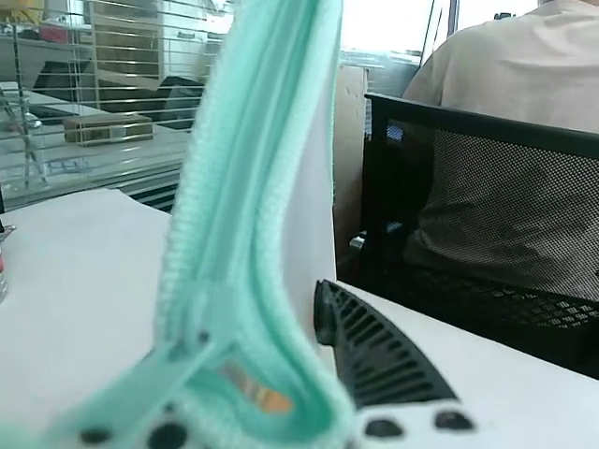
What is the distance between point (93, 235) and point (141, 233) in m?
0.05

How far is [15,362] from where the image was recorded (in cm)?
29.8

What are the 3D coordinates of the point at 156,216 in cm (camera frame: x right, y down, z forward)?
(-17.1, -0.9, 47.3)

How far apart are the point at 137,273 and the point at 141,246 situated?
4.4 centimetres

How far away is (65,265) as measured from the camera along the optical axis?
394 mm

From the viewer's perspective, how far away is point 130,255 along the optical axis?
1.347ft

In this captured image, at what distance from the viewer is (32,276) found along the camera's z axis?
0.38 m

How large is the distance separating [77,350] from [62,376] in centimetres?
2.4

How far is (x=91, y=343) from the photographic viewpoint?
12.46 inches

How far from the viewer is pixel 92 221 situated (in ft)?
1.51

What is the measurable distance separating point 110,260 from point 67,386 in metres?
0.14

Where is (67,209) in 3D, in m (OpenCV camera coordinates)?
(-0.273, -0.018, 0.478)

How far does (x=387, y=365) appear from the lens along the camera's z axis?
3.58 inches

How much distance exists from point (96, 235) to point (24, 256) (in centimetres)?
6.5

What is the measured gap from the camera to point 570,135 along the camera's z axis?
1.622 ft

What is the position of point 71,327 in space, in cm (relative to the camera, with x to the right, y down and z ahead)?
(-18.6, 8.0, 33.0)

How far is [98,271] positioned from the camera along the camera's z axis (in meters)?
0.39
